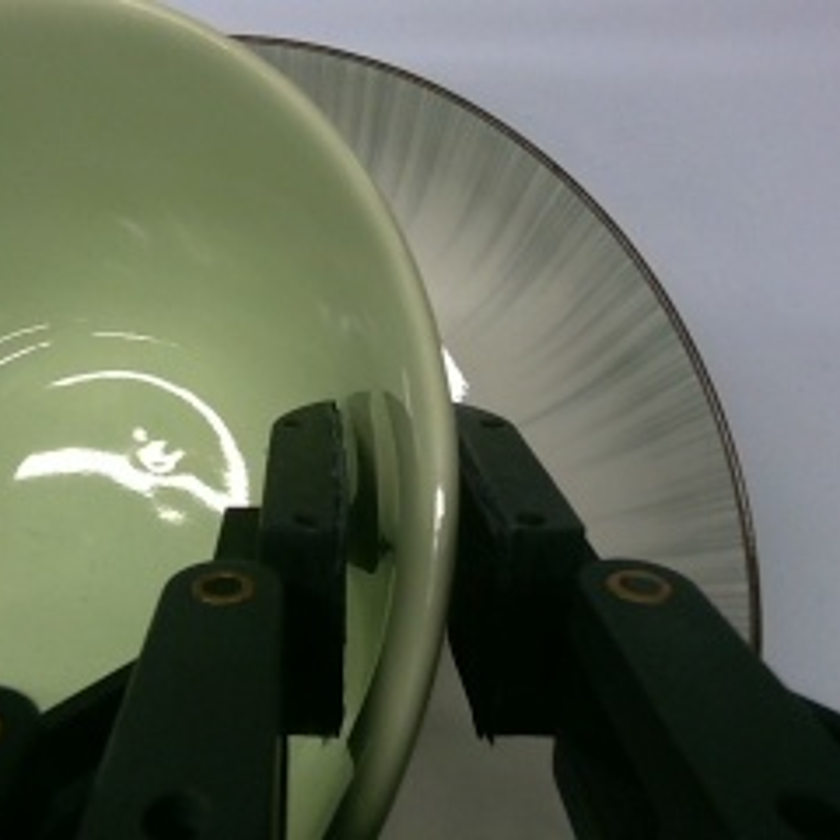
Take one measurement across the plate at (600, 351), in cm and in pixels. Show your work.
Real size ~ 3.3 cm
Edges: (460, 365), (635, 256)
Size in pixels = sqrt((635 - 460)**2 + (365 - 256)**2) = 206 px
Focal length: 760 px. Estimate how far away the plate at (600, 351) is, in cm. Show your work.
Depth = focal length * real size / size in pixels = 760 * 3.3 / 206 = 12.2 cm
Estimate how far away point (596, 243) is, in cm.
11.0
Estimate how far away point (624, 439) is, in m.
0.11
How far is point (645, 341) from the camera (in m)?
0.11
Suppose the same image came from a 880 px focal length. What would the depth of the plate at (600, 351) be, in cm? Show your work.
Depth = focal length * real size / size in pixels = 880 * 3.3 / 206 = 14.1 cm
